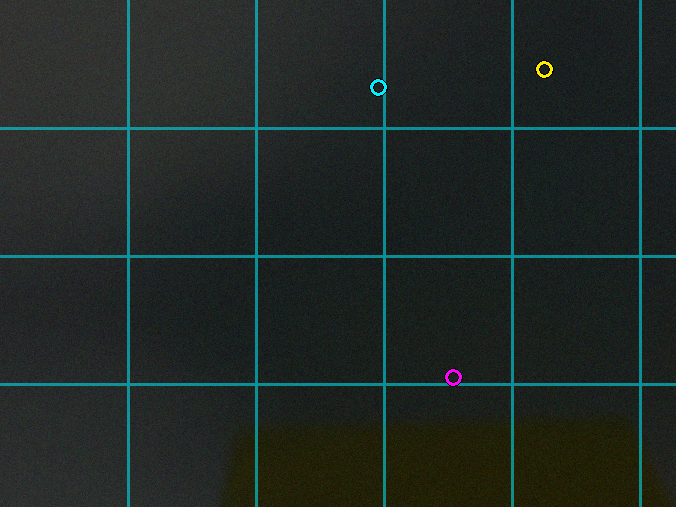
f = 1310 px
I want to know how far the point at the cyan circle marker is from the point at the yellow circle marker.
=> approximately 0.020 m
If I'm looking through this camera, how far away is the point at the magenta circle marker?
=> approximately 0.168 m
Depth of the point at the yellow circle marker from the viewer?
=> approximately 0.160 m
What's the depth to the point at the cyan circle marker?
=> approximately 0.160 m
